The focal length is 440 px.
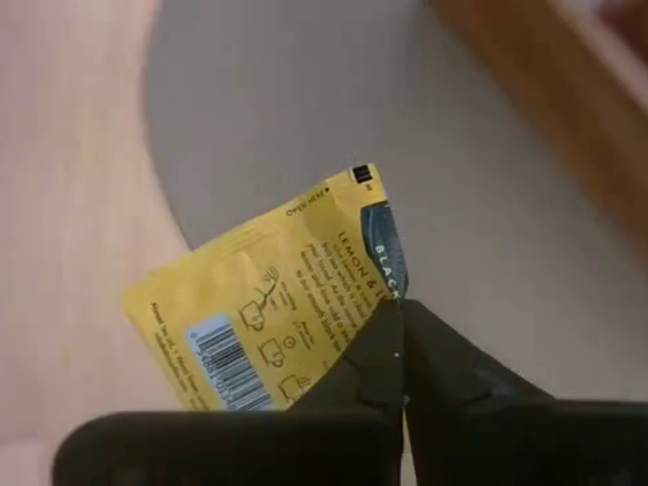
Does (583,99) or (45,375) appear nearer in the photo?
(45,375)

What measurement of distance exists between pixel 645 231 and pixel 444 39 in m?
0.135

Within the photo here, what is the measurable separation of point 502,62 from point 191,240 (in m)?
0.170

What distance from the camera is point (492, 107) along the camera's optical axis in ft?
0.687

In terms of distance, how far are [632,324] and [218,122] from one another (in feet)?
0.642

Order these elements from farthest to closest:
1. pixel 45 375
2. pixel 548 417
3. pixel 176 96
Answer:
pixel 176 96
pixel 45 375
pixel 548 417

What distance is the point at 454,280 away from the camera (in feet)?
0.570

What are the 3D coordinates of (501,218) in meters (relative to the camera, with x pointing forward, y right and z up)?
(0.187, 0.078, 0.011)

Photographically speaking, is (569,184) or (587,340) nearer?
(587,340)

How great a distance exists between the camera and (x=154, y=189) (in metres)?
0.179

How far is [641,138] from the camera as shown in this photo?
0.539ft

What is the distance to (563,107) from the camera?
19.1cm

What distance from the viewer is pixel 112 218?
0.173m

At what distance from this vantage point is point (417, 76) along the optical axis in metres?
0.212

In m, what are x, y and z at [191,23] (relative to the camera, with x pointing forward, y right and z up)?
(0.212, -0.062, 0.103)

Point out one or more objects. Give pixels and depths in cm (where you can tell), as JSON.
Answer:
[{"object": "yellow tea packet", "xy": [273, 311], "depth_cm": 11.0}, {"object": "dark band", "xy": [386, 276]}]

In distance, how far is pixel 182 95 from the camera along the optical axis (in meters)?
0.196

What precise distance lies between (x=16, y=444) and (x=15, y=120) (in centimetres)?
12.3
